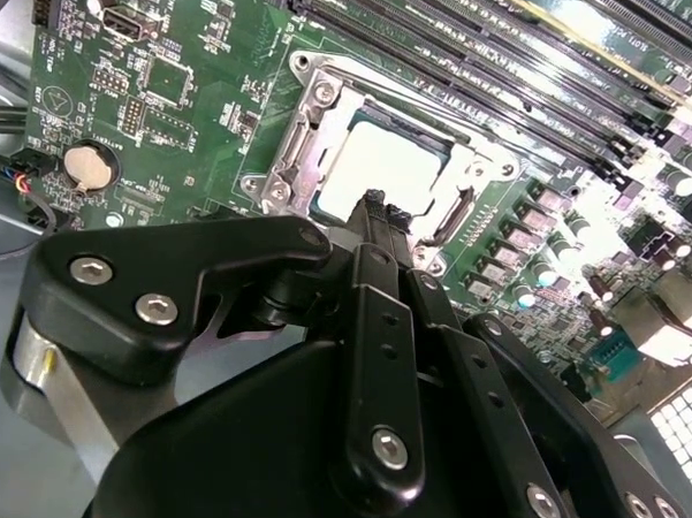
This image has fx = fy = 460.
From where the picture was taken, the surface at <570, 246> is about 0.203m away.
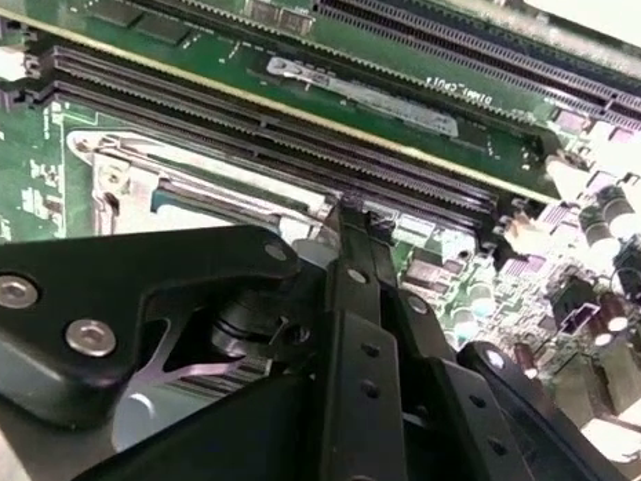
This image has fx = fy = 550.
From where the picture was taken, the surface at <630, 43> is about 0.069m away.
